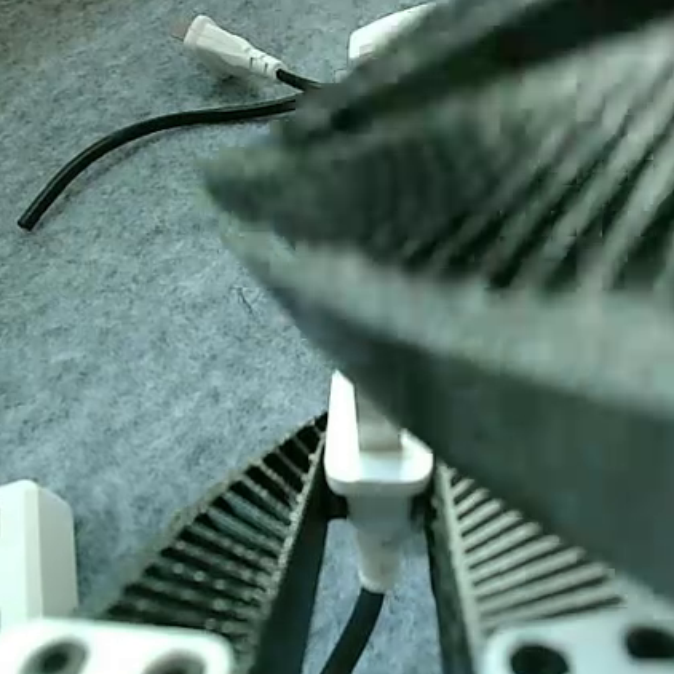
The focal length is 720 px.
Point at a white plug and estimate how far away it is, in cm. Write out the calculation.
Location: (377, 465)
Edge pixels: (327, 480), (424, 487)
Size in the image = sqrt((424 - 327)^2 + (487 - 480)^2) = 97 px
True size ≈ 1.4 cm
Distance from the camera = focal length * true size / size in the image = 720 * 1.4 / 97 = 10.4 cm
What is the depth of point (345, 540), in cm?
16.6
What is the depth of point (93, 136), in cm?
27.4
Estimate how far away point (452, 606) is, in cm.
8.6
